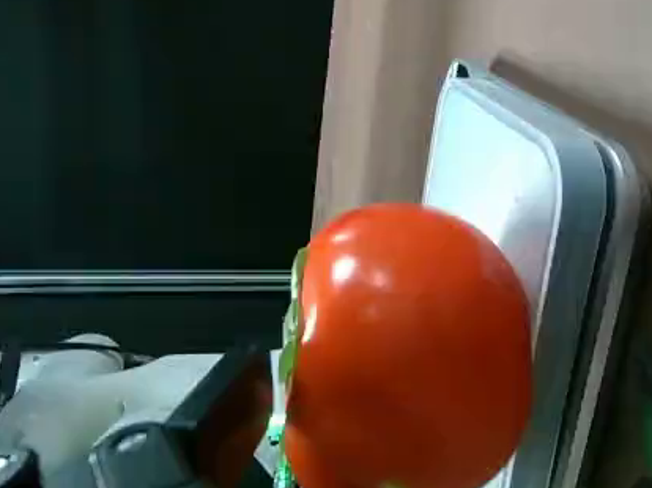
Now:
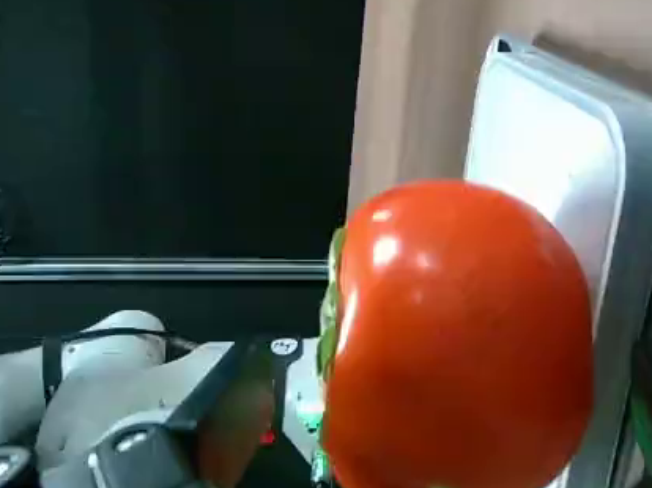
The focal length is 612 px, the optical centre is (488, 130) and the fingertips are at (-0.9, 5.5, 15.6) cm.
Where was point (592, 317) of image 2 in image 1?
[532, 329]
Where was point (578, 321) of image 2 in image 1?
[518, 333]
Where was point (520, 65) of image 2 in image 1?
[475, 92]
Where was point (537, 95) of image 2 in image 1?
[488, 121]
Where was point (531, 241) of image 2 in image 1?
[476, 261]
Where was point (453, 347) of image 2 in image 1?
[401, 356]
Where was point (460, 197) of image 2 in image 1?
[413, 221]
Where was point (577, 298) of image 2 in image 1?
[517, 312]
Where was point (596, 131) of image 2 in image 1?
[537, 158]
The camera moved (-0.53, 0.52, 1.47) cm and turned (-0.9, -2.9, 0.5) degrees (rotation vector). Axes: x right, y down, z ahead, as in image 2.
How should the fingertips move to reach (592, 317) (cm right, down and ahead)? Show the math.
Match in image 1: (532, 329)
Lens distortion: small
With the camera's turn undone = (532, 329) rotated by (0.9, 2.9, -0.5) degrees = (565, 319)
Parallax in x = 565 - 592 = -27 px
Pixels from centre = 565 - 488 = 77 px
Depth = (focal length * move right - pixels from centre * move ahead) / parallax = (612 * (-0.53) - 77 * 1.47) / (-27) = (-324.36 - 113.19) / (-27) = -437.55 / (-27) = 16.2 cm
Right of the camera = (x - centre x) * depth / focal length = (592 - 488) * 16.2 / 612 = 2.8 cm
Down from the camera = (y - centre y) * depth / focal length = (317 - 130) * 16.2 / 612 = 5.0 cm
From the fingertips = (right, down, depth) - fingertips = (2.8, 5.0, 16.2) - (-0.9, 5.5, 15.6) = (3.7, -0.5, 0.6) cm
Would closing now pinch that exact spot? maybe
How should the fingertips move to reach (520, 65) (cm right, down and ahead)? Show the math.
Match in image 1: (475, 92)
Lens distortion: small
With the camera's turn undone = (475, 92) rotated by (0.9, 2.9, -0.5) degrees = (506, 82)
Parallax in y = 82 - 65 = 17 px
Pixels from centre = 82 - 130 = -48 px
Depth = (focal length * move down - pixels from centre * move ahead) / parallax = (612 * 0.52 - (-48) * 1.47) / 17 = (318.24 - (-70.56)) / 17 = 388.8 / 17 = 22.9 cm
Right of the camera = (x - centre x) * depth / focal length = (520 - 488) * 22.9 / 612 = 1.2 cm
Down from the camera = (y - centre y) * depth / focal length = (65 - 130) * 22.9 / 612 = -2.4 cm
From the fingertips = (right, down, depth) - fingertips = (1.2, -2.4, 22.9) - (-0.9, 5.5, 15.6) = (2.1, -7.9, 7.3) cm
Would closing now pinch that exact spot? no
